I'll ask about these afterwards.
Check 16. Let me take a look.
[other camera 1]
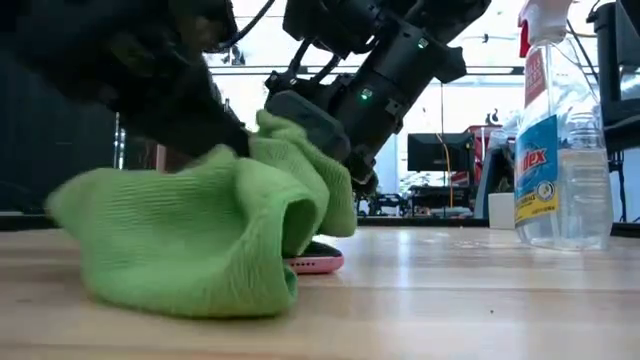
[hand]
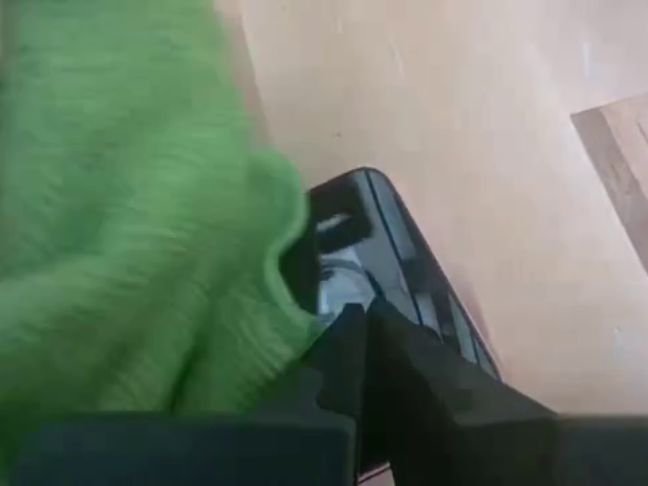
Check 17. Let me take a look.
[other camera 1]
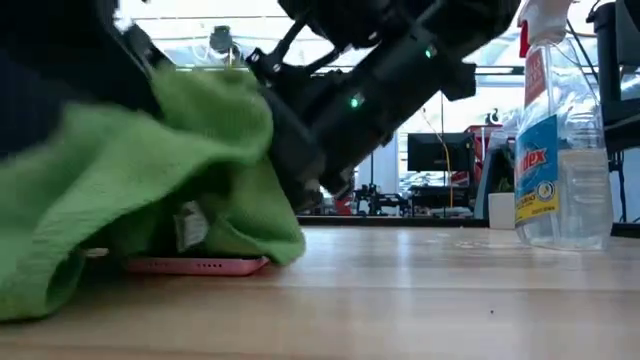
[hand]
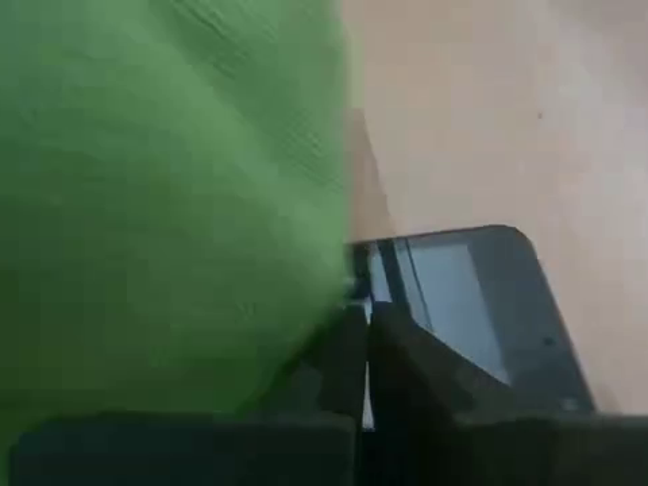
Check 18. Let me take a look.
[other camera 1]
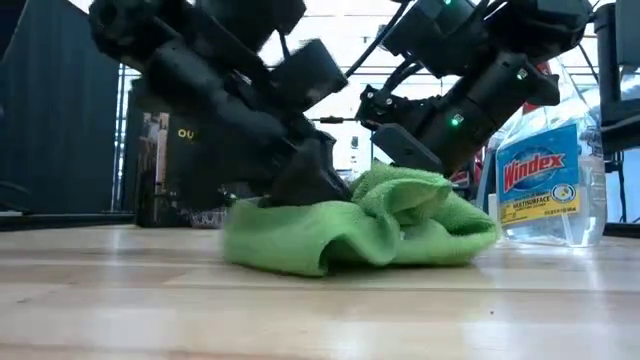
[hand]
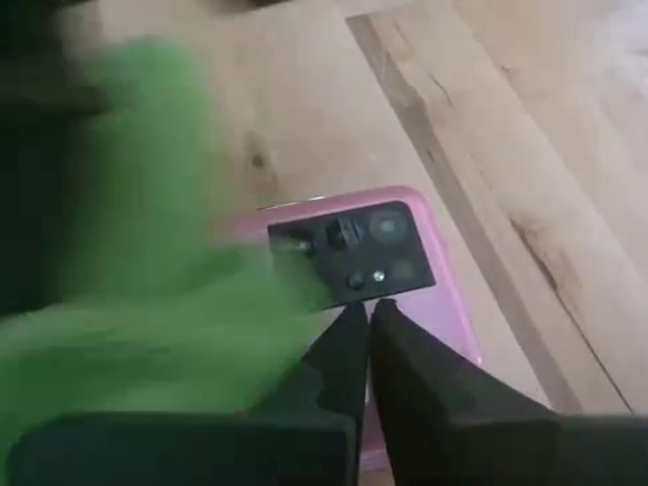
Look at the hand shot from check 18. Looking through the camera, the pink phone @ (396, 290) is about 10.3 cm away.
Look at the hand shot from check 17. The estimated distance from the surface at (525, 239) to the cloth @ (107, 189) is 11.4 cm.
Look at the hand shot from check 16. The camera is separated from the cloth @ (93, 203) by 10.2 cm.
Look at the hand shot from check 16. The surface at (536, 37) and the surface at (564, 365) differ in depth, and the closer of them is the surface at (564, 365).
